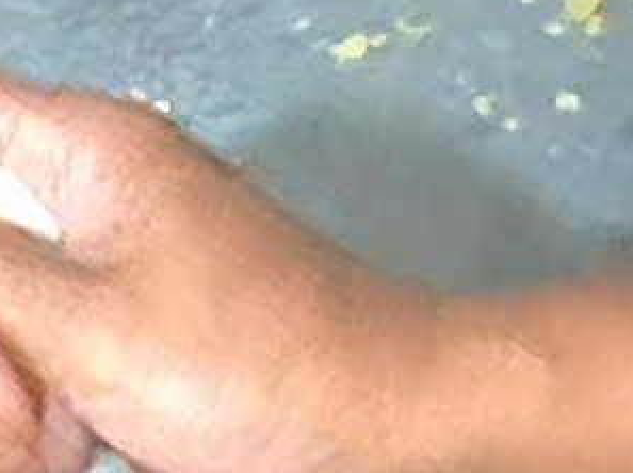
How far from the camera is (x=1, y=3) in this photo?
61.1 cm

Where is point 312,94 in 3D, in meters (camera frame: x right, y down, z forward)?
(-0.002, -0.055, 0.577)

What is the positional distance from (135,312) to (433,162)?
300mm

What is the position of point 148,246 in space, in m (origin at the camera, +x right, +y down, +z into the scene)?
(-0.030, 0.002, 0.266)

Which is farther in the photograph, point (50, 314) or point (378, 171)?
point (378, 171)

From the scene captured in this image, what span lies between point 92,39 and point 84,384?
0.360m

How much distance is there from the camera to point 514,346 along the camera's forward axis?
0.272 metres

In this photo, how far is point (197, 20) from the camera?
607mm

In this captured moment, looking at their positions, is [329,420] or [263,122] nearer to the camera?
[329,420]

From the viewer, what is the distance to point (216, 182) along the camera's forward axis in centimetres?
27.9

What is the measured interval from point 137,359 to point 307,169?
30.0 centimetres

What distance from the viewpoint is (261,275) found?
0.879ft

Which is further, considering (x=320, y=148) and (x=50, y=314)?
(x=320, y=148)

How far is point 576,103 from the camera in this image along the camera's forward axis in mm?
559

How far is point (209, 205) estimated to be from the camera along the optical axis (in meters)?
0.275

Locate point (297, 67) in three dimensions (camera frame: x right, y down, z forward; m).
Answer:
(-0.008, -0.067, 0.589)

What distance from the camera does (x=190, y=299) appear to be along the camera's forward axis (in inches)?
10.36

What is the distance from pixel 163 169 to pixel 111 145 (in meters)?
0.010

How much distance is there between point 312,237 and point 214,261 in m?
0.022

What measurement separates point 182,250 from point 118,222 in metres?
0.013

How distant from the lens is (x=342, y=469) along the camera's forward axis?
268mm
